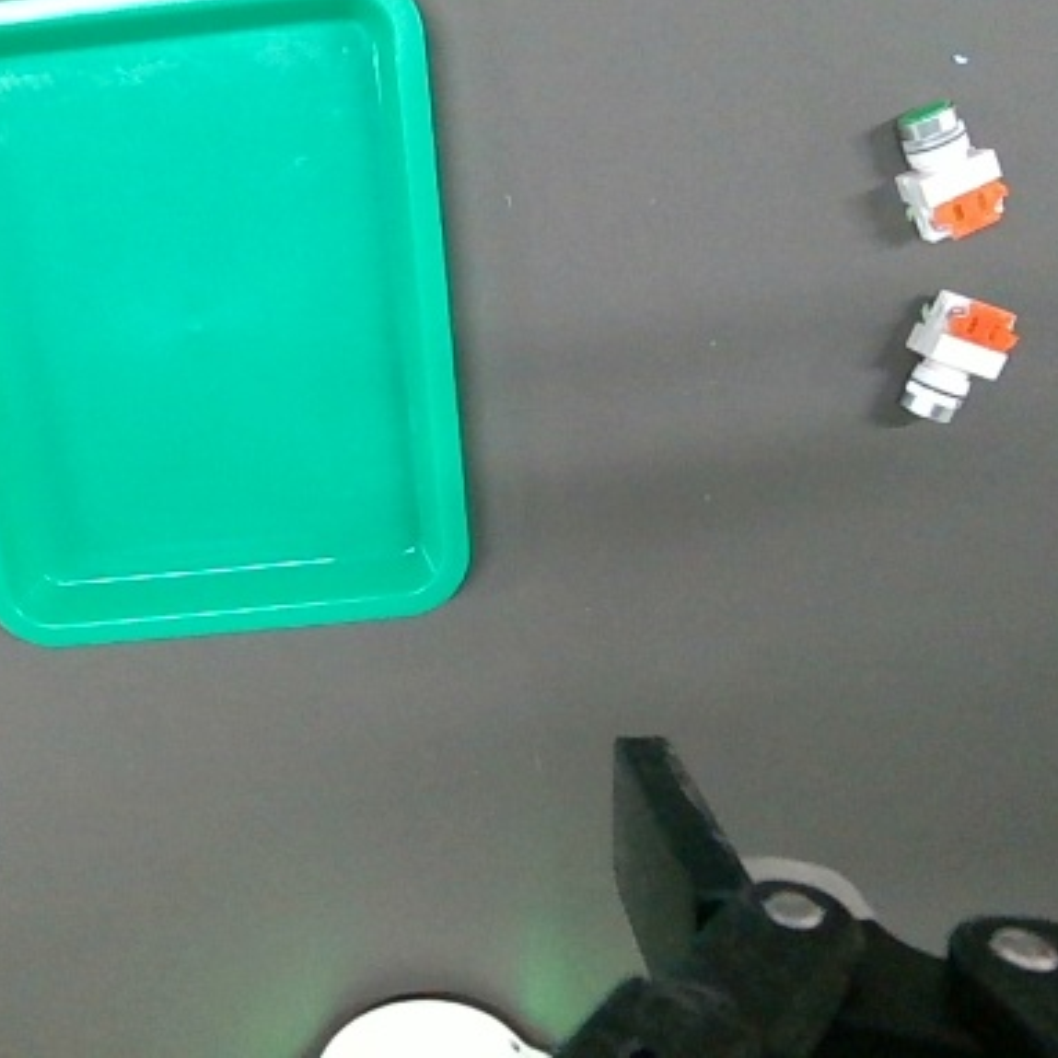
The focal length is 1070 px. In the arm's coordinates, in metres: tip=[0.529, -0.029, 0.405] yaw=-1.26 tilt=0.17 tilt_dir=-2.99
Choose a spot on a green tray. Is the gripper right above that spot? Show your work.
Green tray: pixel (164, 189)
Going straight down, the gripper lands at: (373, 327)
Offset right in the image ≈ -0.104 m
Offset up in the image ≈ 0.073 m
Image right, in the arm's axes = (cos(yaw), sin(yaw)) = (cos(-1.26), sin(-1.26)) = (0.306, -0.952)
Image up, in the arm's axes = (-sin(yaw), cos(yaw)) = (0.952, 0.306)
Move = offset right × image right + offset up × image up = -0.104 × (0.306, -0.952) + 0.073 × (0.952, 0.306) = (0.038, 0.121) m
New position = tip + move = (0.529, -0.029) + (0.038, 0.121) = (0.567, 0.092) m
Length of the move = √(0.038² + 0.121²) = 0.127 m
Lined up (within 0.02 m)? 0.127 ≥ 0.02, so no
